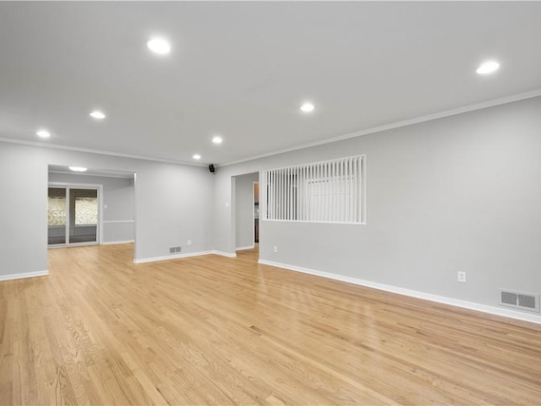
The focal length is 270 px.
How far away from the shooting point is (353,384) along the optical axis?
184 cm

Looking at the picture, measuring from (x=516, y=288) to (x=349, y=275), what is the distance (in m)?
2.11

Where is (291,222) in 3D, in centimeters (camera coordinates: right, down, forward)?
(44, 39, 550)

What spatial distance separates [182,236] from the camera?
692 cm

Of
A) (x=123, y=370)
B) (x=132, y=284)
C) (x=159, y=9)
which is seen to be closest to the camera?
(x=159, y=9)

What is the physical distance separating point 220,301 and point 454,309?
9.56 feet

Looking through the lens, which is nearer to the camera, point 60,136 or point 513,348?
point 513,348

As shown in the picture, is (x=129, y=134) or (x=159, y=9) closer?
(x=159, y=9)

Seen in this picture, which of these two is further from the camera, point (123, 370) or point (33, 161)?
point (33, 161)

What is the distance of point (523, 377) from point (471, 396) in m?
0.56

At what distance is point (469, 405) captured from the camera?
1.61m

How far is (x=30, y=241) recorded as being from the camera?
196 inches

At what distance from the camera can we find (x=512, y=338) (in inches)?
94.9

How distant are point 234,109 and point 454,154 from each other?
2.82 metres

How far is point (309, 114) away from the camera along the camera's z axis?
11.5ft

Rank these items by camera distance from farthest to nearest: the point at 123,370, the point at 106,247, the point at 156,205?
the point at 106,247
the point at 156,205
the point at 123,370

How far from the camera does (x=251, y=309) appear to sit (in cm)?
327

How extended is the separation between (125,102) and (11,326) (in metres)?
2.65

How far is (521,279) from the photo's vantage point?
2.81 meters

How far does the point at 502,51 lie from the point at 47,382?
166 inches

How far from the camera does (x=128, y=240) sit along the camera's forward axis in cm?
1007

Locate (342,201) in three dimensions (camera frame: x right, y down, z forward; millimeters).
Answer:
(1270, -33, 4626)

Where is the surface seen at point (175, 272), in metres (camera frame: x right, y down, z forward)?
(-1.84, 1.35, 5.25)
